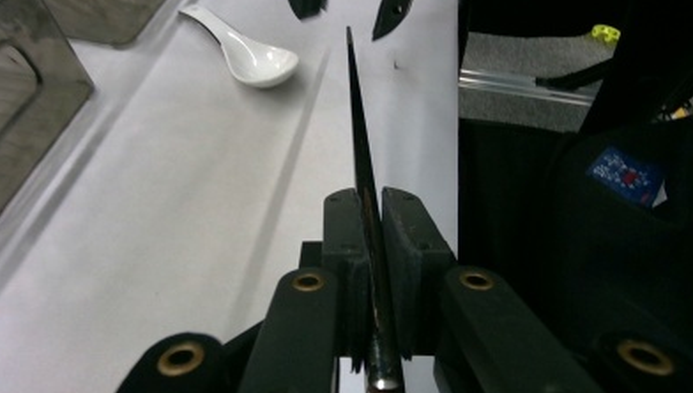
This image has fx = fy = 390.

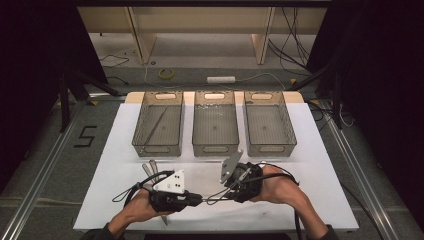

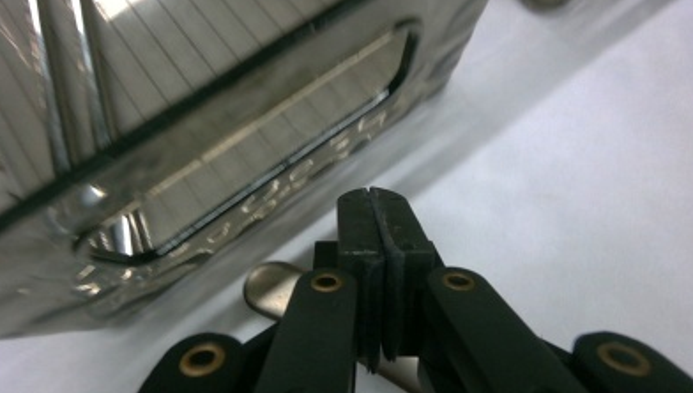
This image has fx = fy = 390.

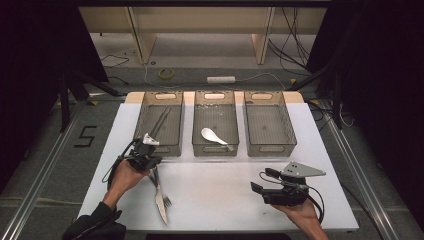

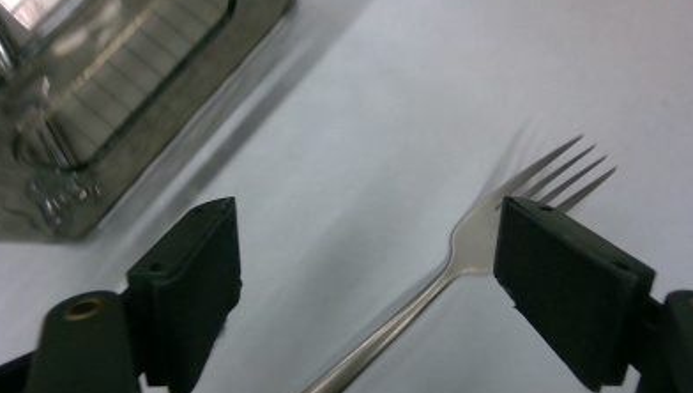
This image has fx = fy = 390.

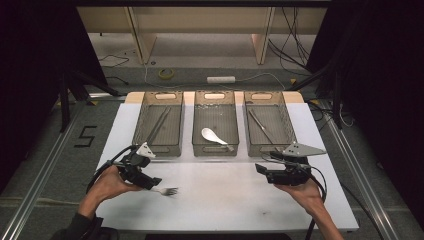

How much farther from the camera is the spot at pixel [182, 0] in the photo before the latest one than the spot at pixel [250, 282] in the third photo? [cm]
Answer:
4.4 centimeters
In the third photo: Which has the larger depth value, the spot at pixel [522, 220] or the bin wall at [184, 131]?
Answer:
The spot at pixel [522, 220]
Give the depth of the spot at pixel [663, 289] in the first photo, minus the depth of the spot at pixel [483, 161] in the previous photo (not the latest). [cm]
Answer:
5.8 centimeters
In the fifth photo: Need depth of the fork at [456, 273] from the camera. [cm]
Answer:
About 15.3 centimeters
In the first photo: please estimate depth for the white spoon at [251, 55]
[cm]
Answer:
About 26.8 centimeters
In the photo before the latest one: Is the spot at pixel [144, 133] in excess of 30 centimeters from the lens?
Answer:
No
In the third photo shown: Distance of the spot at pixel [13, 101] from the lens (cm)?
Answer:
About 13.9 centimeters
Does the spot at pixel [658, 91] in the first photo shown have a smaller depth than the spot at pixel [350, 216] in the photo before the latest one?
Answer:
No
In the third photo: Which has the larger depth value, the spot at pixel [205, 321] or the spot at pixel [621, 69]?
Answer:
The spot at pixel [621, 69]
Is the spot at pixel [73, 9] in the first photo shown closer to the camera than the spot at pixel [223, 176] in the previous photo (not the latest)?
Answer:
No
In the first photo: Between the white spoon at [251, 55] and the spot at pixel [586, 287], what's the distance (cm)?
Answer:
About 25.9 centimeters
